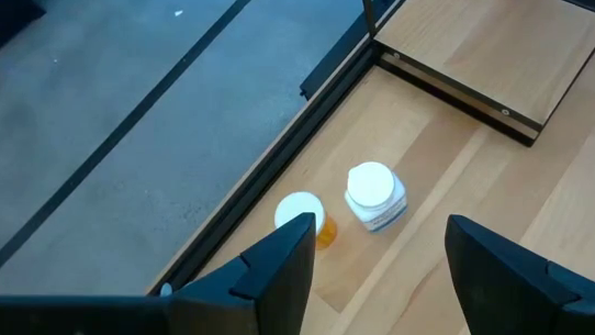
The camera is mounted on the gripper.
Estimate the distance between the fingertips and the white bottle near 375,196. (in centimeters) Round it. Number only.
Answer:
18
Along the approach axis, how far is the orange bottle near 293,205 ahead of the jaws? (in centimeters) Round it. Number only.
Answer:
19
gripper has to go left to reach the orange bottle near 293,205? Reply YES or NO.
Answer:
YES
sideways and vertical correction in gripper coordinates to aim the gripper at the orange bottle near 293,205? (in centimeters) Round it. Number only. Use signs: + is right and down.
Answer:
[-6, 8]
